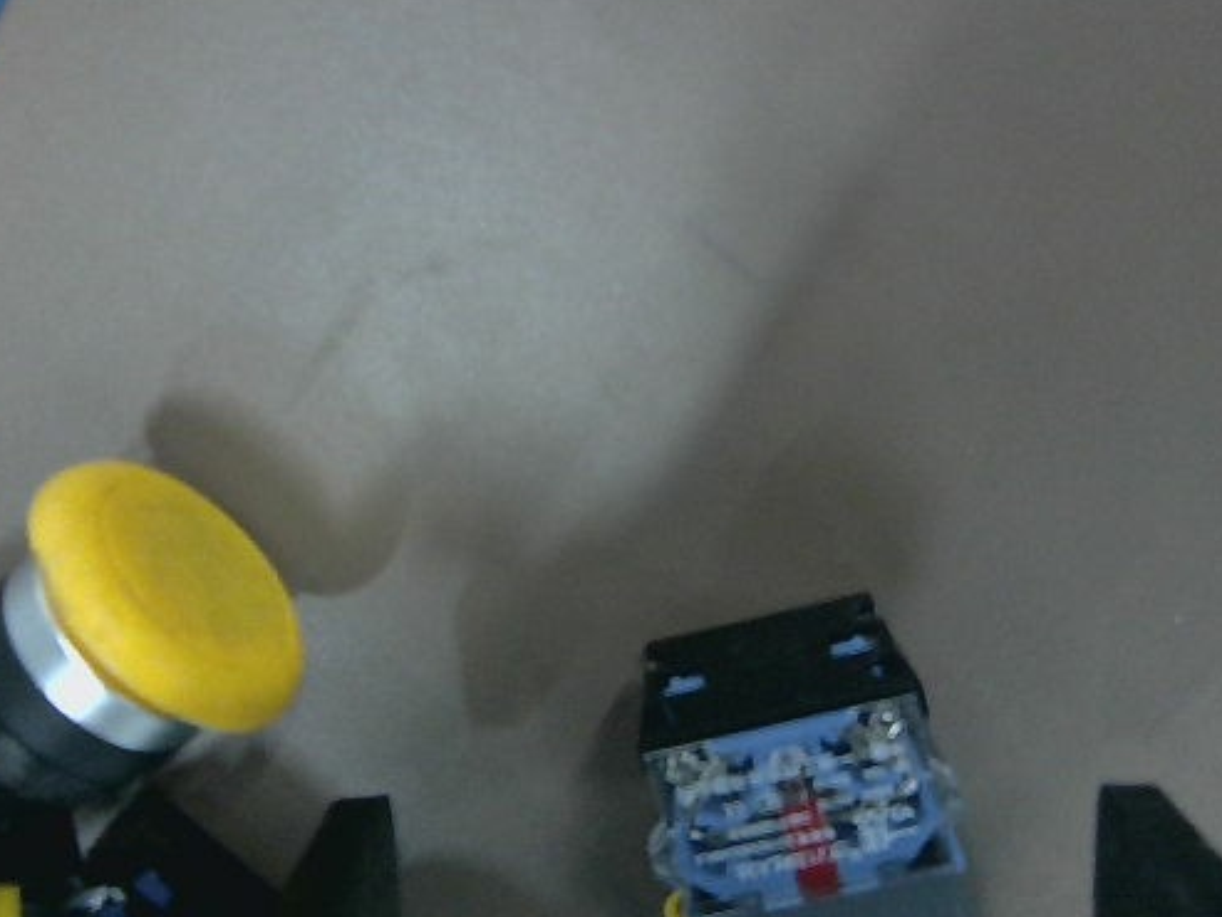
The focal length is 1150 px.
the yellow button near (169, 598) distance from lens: 5 in
